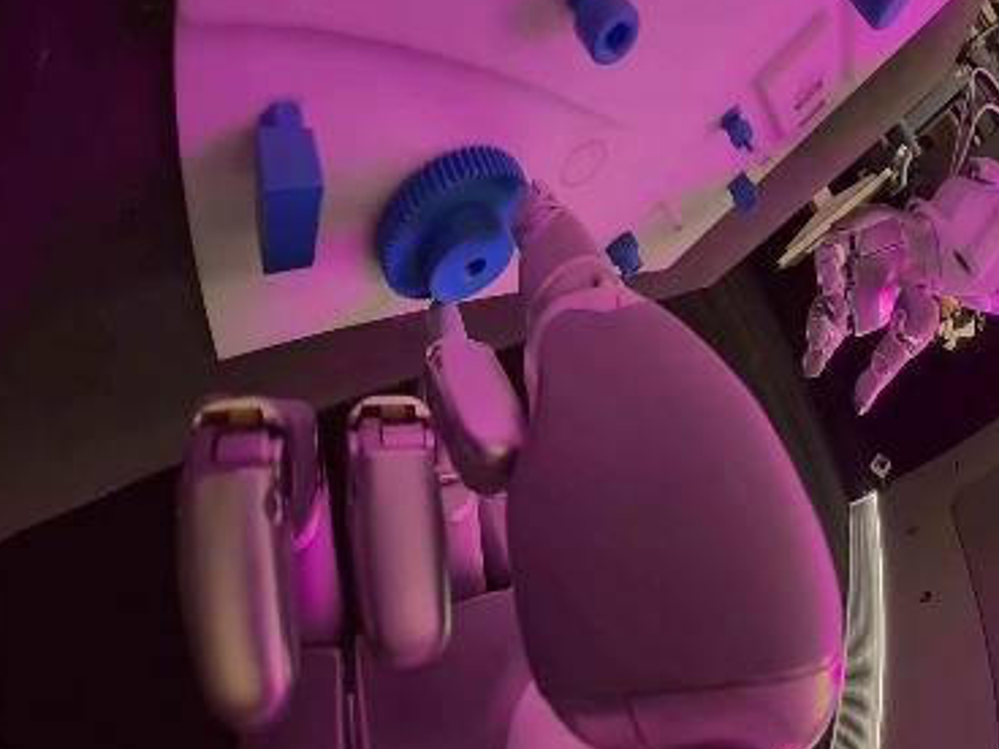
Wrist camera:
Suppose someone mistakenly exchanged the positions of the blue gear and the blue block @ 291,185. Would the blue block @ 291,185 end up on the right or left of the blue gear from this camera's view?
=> Right.
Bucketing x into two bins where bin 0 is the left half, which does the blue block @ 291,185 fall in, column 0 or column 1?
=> Column 0.
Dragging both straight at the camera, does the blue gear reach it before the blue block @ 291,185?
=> No.
